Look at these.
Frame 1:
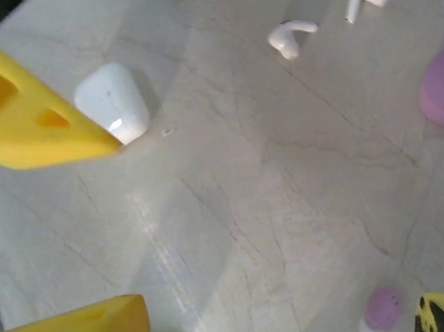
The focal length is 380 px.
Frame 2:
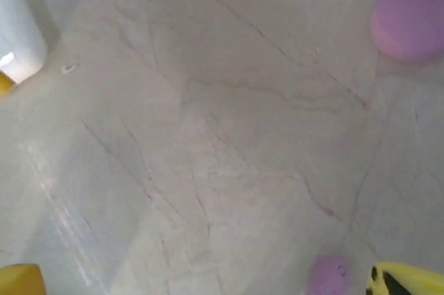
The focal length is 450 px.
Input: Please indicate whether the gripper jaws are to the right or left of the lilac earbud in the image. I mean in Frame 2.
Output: left
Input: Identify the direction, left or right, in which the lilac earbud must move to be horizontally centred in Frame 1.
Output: left
